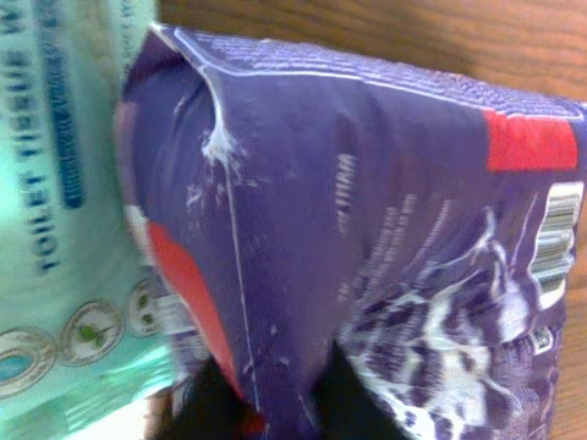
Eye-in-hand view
(1) In this image, is the point at (149, 410) over 30 cm away from the camera?
(1) Yes
(2) No
Solution: 2
(2) In this image, is the point at (497, 42) over 30 cm away from the camera?
(1) Yes
(2) No
Solution: 2
(3) In this image, is the point at (286, 373) over 10 cm away from the camera?
(1) No
(2) Yes
Solution: 1
(4) In this image, is the point at (210, 414) over 9 cm away from the camera?
(1) Yes
(2) No
Solution: 2
(5) In this image, is the point at (297, 243) over 5 cm away from the camera?
(1) No
(2) Yes
Solution: 2
(6) In this image, is the point at (267, 22) over 5.3 cm away from the camera?
(1) Yes
(2) No
Solution: 1
